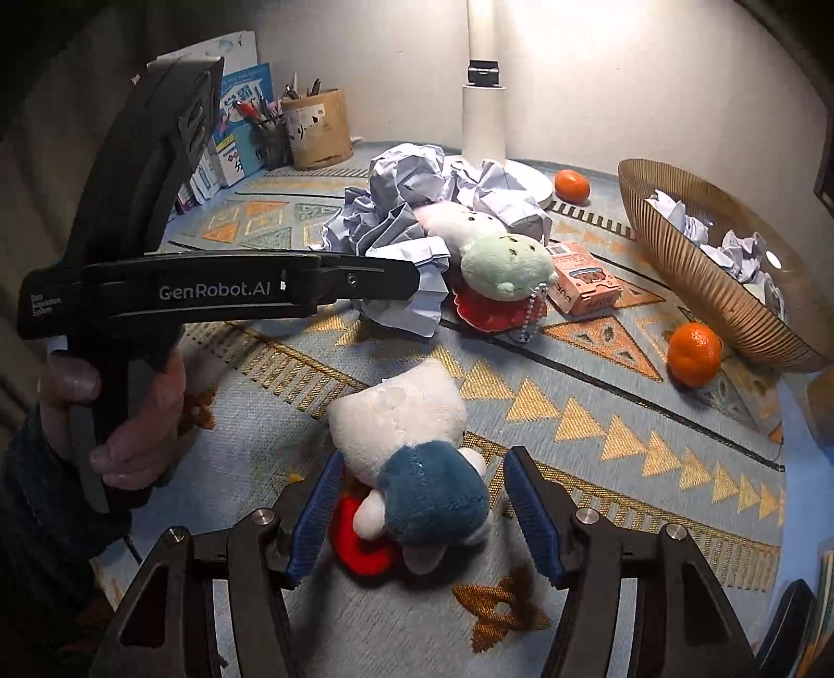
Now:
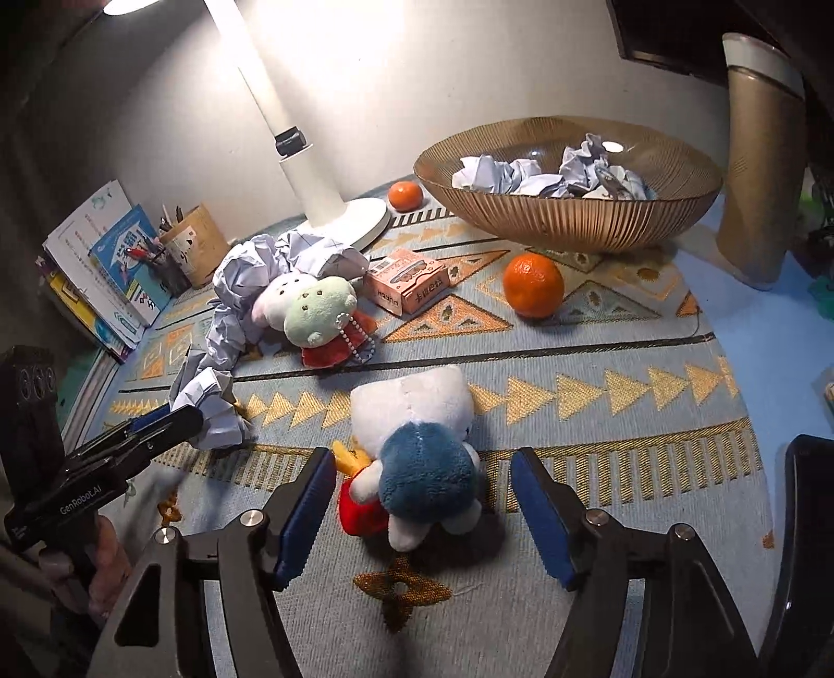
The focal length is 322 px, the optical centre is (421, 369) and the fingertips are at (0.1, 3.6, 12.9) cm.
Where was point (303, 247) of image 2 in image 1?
[500, 186]
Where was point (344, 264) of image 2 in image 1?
[537, 229]
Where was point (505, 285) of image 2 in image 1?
[673, 340]
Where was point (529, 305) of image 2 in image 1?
[691, 372]
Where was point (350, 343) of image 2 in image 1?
[525, 316]
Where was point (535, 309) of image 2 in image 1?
[692, 378]
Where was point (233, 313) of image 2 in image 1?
[374, 212]
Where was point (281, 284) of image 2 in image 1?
[466, 210]
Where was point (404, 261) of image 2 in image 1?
[581, 258]
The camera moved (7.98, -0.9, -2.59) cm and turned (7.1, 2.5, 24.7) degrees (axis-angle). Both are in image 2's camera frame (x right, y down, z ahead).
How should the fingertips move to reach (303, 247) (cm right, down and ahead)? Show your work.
Match in image 1: (500, 186)
Lens distortion: too large to triangulate
Estimated depth ≈ 21.5 cm
Right of the camera ≈ -8.7 cm
Down from the camera ≈ -9.0 cm
From the fingertips = (right, down, depth) − fingertips = (-8.7, -9.0, 21.5) − (0.1, 3.6, 12.9) = (-8.8, -12.6, 8.6) cm
Between the fingers? no
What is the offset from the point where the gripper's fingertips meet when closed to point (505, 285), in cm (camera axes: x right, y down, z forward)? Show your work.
Match in image 1: (673, 340)
Lens distortion: too large to triangulate
Estimated depth ≈ 18.4 cm
Right of the camera ≈ 5.1 cm
Down from the camera ≈ -5.1 cm
From the fingertips = (right, down, depth) − fingertips = (5.1, -5.1, 18.4) − (0.1, 3.6, 12.9) = (5.0, -8.7, 5.5) cm
Between the fingers? no
